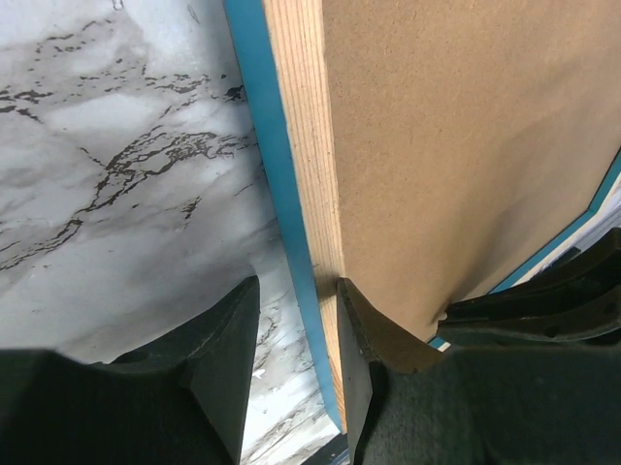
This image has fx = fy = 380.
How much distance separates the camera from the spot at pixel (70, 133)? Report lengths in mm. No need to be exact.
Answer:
85 mm.
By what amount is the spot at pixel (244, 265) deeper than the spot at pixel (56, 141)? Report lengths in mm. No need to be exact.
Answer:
58 mm.
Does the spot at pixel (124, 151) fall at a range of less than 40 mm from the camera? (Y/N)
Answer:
N.
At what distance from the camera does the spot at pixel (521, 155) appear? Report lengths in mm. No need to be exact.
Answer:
218 mm.
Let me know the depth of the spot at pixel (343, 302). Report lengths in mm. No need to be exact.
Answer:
116 mm.
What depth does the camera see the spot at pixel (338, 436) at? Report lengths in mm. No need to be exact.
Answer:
336 mm.
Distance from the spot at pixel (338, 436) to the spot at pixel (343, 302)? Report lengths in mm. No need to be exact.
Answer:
271 mm.
